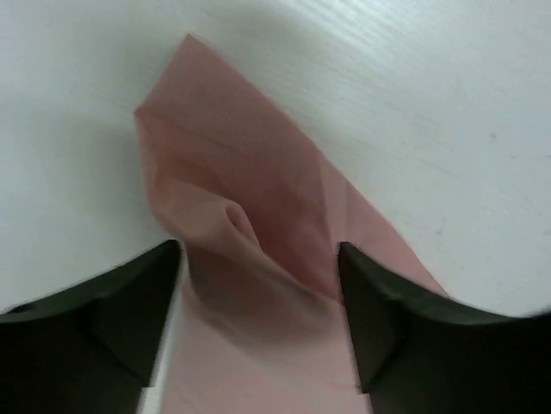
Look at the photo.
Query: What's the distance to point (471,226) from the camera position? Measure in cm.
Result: About 19.7cm.
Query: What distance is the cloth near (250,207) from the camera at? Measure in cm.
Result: About 16.9cm.
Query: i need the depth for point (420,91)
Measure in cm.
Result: About 15.5cm.
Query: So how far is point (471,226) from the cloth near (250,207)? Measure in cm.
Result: About 13.1cm.
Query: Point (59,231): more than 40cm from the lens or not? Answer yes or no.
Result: No.
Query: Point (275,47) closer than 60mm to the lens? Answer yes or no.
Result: No.
